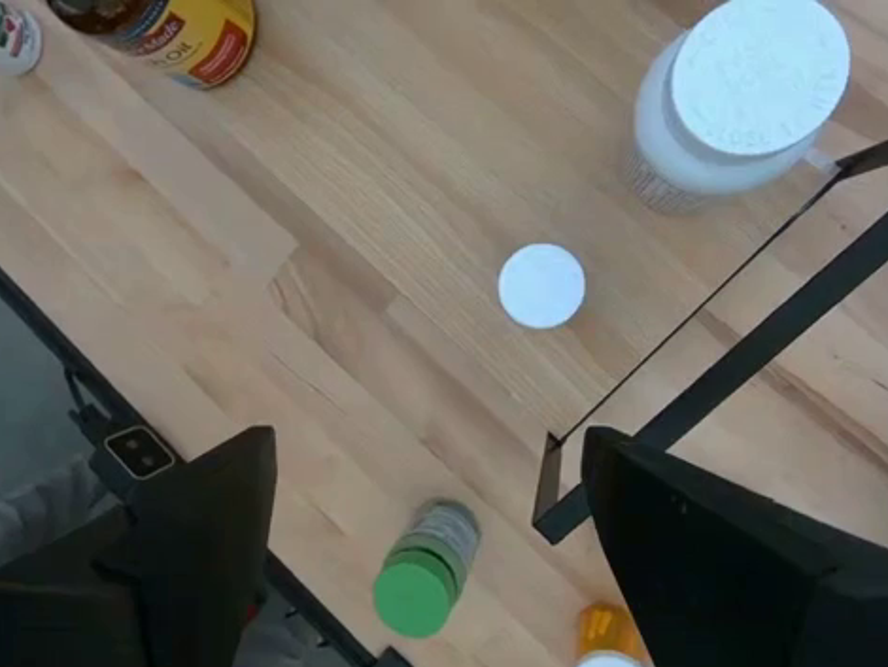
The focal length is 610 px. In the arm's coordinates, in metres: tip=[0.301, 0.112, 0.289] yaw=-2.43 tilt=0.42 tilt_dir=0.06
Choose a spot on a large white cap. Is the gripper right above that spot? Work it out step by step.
Large white cap: pixel (758, 76)
Where the gripper would land: (551, 333)
Gap right in the picture ≈ 0.072 m
Gap up in the picture ≈ 0.096 m
Picture right, in the arm's axes = (cos(yaw), sin(yaw)) = (cos(-2.43), sin(-2.43)) = (-0.757, -0.653)
Picture up, in the arm's axes = (-sin(yaw), cos(yaw)) = (0.653, -0.757)
Move = gap right · picture right + gap up · picture up = 0.072 · (-0.757, -0.653) + 0.096 · (0.653, -0.757) = (0.008, -0.120) m
Goal = tip + move = (0.301, 0.112) + (0.008, -0.120) = (0.309, -0.008) m
Distance to move = √(0.008² + (-0.120)²) = 0.120 m
Lined up (within 0.02 m)? 0.120 ≥ 0.02, so no
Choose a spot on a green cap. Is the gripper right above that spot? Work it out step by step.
Green cap: pixel (414, 582)
Where the gripper would land: (551, 333)
Gap right in the picture ≈ -0.064 m
Gap up in the picture ≈ -0.136 m
Picture right, in the arm's axes = (cos(yaw), sin(yaw)) = (cos(-2.43), sin(-2.43)) = (-0.757, -0.653)
Picture up, in the arm's axes = (-sin(yaw), cos(yaw)) = (0.653, -0.757)
Move = gap right · picture right + gap up · picture up = -0.064 · (-0.757, -0.653) + (-0.136) · (0.653, -0.757) = (-0.040, 0.145) m
Goal = tip + move = (0.301, 0.112) + (-0.040, 0.145) = (0.261, 0.257) m
Distance to move = √((-0.040)² + 0.145²) = 0.150 m
Lined up (within 0.02 m)? 0.150 ≥ 0.02, so no
